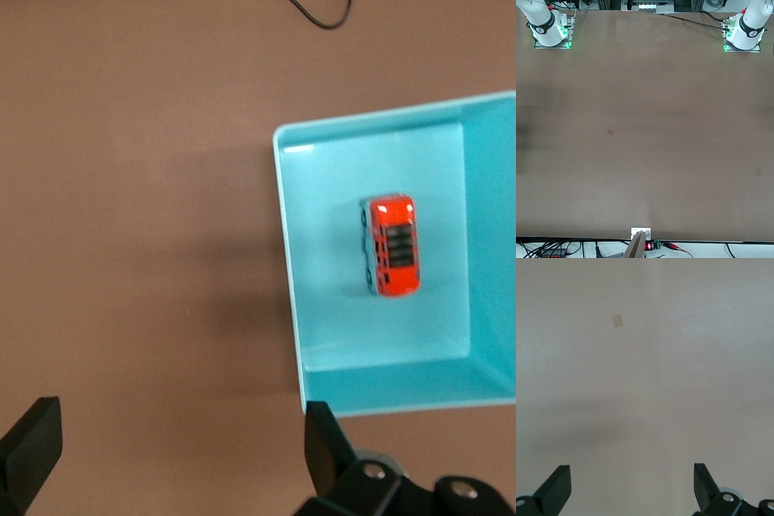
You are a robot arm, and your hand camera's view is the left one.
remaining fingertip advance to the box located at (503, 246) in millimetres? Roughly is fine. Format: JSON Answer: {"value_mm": 292}
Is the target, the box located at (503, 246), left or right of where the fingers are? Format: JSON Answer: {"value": "right"}
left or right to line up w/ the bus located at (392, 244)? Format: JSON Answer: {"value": "right"}
